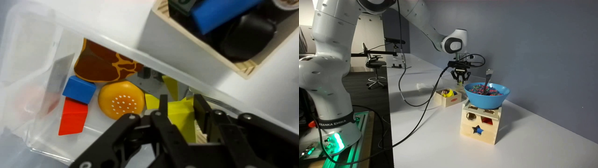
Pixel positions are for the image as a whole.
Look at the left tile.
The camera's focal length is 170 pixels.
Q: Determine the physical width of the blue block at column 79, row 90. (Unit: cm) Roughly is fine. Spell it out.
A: four centimetres
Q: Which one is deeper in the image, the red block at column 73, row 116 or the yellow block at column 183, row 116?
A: the red block
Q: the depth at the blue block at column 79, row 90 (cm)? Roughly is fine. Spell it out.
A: twenty-three centimetres
